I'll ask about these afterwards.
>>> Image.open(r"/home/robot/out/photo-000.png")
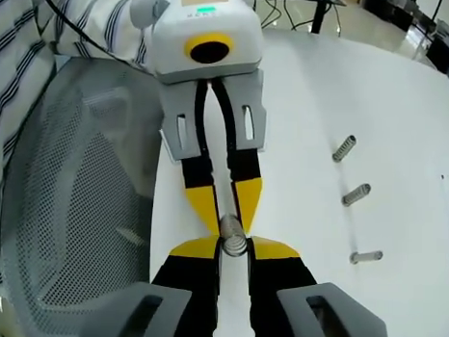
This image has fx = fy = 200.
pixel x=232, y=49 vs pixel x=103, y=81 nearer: pixel x=232, y=49
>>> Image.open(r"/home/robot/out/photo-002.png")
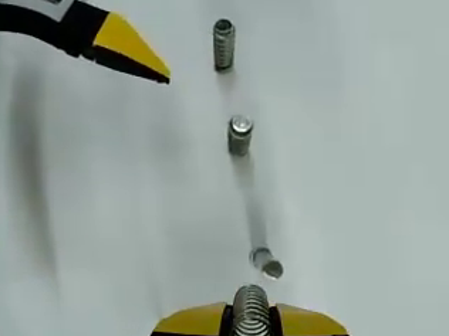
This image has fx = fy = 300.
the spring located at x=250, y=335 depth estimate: 97 mm
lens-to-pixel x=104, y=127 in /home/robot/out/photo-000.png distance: 251 mm
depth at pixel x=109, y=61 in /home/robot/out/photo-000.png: 249 mm
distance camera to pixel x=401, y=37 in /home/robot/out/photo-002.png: 253 mm
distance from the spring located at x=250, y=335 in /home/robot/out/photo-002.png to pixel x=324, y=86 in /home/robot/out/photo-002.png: 210 mm
